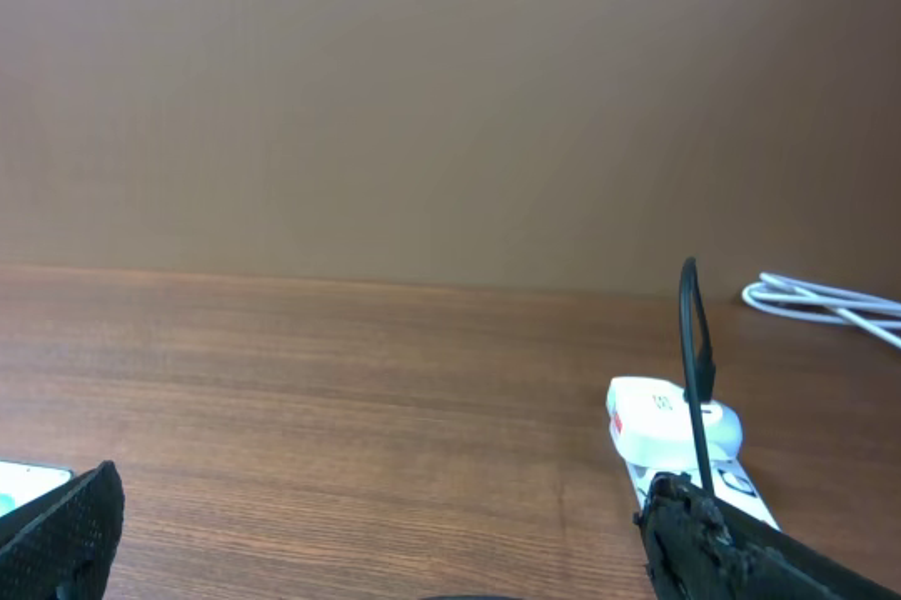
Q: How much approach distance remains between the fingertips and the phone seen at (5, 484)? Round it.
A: I'd say 7 inches.
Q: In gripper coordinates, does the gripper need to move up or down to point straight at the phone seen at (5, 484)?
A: It's down in the gripper's frame.
